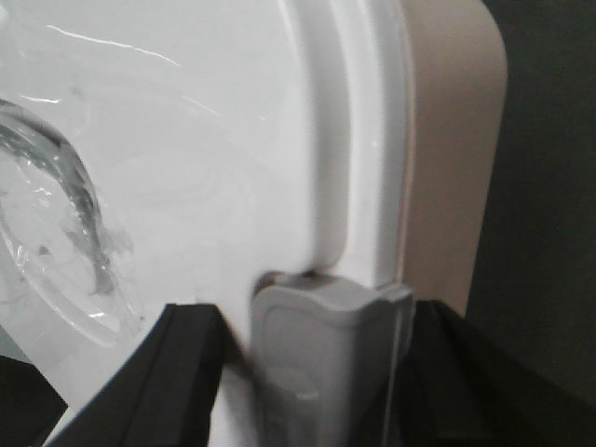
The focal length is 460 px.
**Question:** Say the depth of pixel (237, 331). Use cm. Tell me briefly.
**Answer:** The camera is 10.8 cm from pixel (237, 331).

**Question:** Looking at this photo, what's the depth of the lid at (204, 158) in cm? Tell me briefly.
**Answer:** 10.6 cm.

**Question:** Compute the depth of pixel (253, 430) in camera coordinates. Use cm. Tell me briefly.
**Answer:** I'd estimate 11.1 cm.

